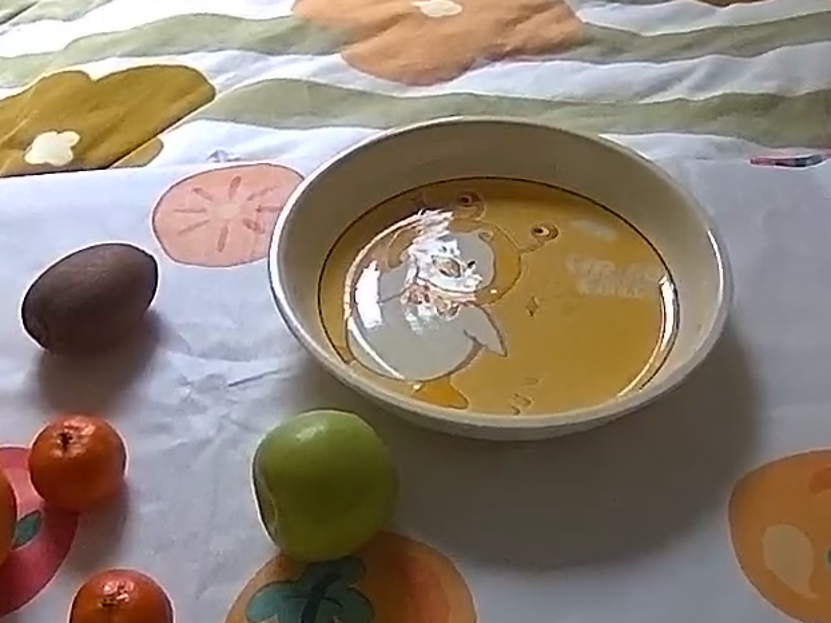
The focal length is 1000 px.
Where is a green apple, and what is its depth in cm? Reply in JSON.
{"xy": [326, 479], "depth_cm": 34.9}
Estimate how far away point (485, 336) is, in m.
0.438
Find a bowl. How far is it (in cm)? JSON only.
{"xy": [512, 280], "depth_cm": 45.9}
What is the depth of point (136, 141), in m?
0.861
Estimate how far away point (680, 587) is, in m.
0.363
